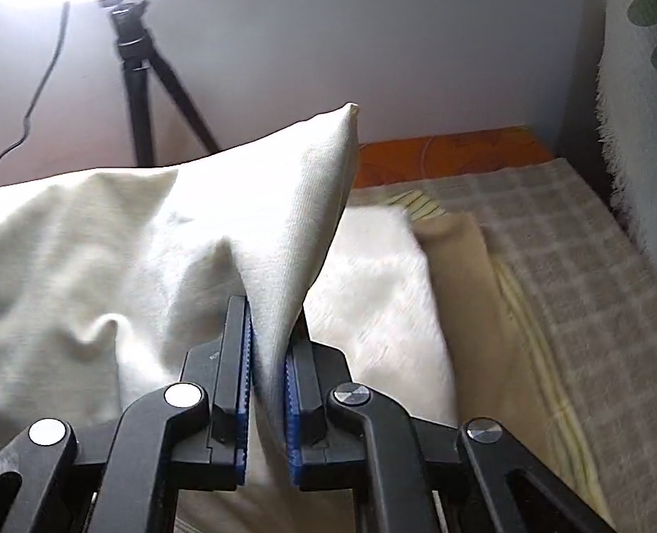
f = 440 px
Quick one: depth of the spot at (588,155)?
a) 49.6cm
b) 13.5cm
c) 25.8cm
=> a
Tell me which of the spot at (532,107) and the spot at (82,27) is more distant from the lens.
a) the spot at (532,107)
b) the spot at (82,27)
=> a
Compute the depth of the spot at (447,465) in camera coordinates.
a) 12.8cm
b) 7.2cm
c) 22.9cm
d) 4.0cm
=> b
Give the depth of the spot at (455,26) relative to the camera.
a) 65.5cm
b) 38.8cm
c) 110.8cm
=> b
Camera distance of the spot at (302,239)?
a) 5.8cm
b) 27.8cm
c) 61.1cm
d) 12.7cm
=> d
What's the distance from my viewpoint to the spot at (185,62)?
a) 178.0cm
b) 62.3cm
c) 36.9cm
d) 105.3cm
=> c
